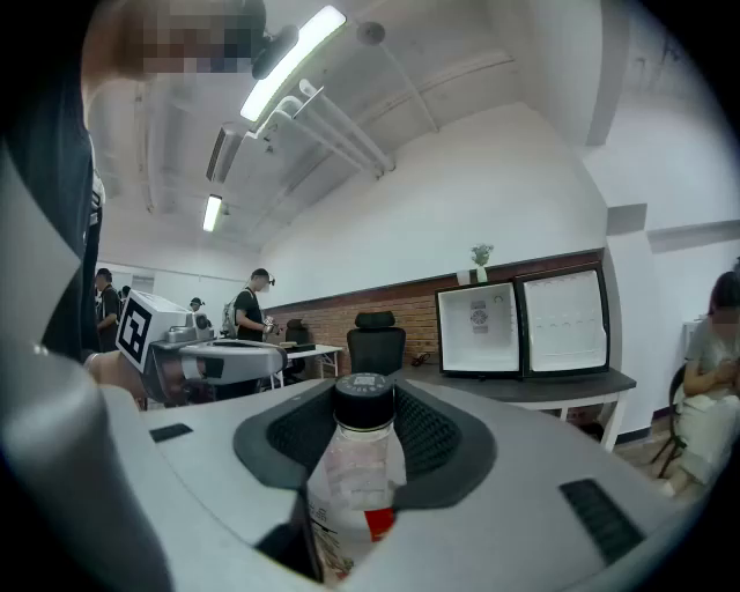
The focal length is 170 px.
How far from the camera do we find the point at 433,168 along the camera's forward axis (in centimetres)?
151.6

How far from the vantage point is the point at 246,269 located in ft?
12.680

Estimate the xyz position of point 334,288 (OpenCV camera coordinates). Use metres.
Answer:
(-0.452, -0.058, 2.227)

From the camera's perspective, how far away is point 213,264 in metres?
3.261

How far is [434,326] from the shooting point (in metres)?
1.540

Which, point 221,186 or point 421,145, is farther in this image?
point 221,186

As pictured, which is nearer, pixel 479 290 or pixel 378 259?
pixel 479 290

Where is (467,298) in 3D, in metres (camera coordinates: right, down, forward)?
(0.618, 0.037, 1.017)

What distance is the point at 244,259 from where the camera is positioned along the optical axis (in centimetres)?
385.3

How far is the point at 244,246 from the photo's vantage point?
3872mm

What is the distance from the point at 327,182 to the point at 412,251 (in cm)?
182.2

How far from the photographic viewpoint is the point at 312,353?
192.3 cm

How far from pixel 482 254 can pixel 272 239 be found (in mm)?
4271

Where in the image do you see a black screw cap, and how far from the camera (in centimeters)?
(363, 398), 8.7 centimeters

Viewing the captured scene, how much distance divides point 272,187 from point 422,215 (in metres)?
2.415

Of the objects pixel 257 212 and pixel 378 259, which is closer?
pixel 378 259

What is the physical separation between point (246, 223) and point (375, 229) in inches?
119.34

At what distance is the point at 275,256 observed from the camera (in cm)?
351.9

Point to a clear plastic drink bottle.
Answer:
(356, 474)

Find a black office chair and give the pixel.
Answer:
(376, 339)
